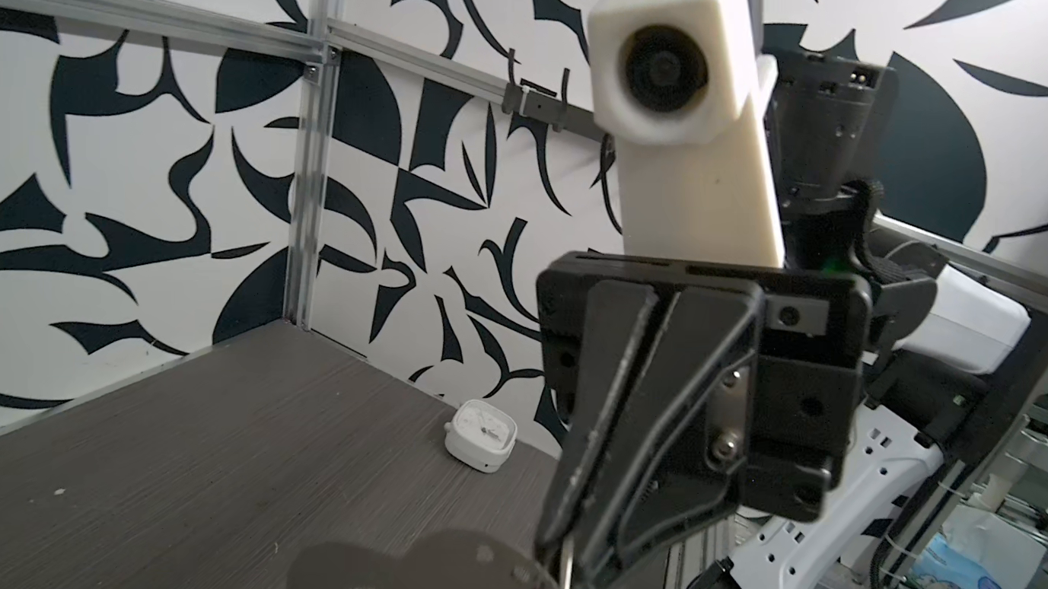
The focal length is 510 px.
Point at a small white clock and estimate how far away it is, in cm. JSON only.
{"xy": [480, 431], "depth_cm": 72.1}
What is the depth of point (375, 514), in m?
0.594
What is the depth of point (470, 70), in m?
0.707
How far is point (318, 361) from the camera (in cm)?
81.5
